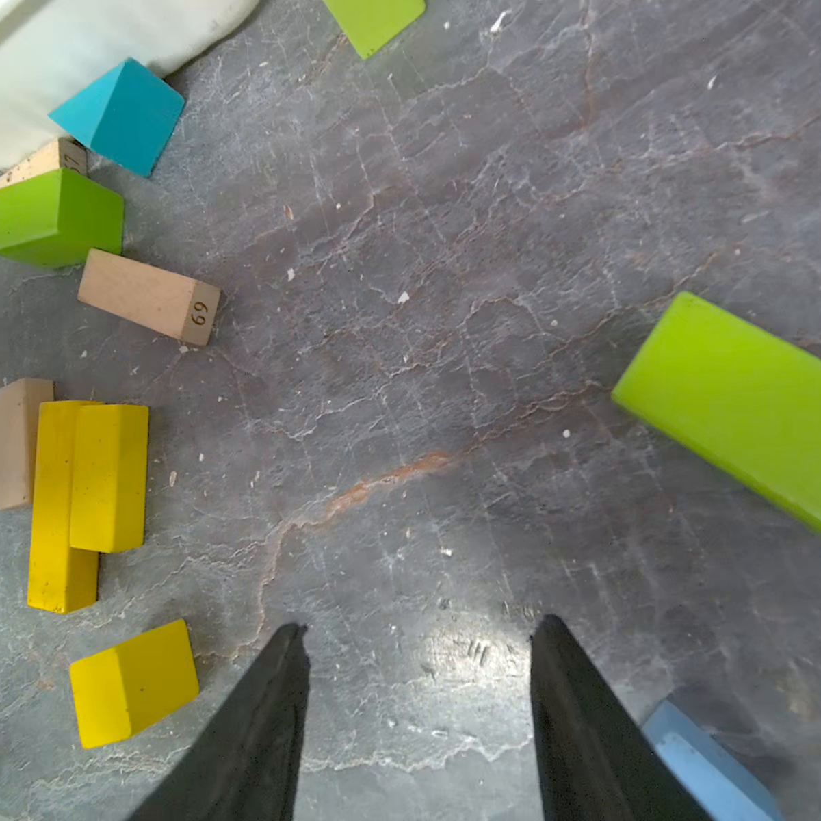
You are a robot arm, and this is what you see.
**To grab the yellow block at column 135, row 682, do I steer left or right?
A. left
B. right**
A.

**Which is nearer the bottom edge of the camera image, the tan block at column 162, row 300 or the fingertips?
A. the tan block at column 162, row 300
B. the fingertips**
B.

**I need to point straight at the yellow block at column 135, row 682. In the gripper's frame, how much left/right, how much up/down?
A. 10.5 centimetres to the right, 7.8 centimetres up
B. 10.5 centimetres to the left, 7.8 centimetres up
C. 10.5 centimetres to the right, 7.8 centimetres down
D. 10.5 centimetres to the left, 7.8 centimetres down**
D.

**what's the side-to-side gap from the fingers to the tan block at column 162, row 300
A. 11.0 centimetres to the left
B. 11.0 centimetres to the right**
A.

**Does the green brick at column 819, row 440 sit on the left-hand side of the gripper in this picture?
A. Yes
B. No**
B.

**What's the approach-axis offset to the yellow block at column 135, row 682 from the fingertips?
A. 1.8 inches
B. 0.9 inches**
A.

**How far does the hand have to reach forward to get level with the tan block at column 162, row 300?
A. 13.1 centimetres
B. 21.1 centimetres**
A.

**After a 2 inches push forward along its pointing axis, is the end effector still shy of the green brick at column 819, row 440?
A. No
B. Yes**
A.

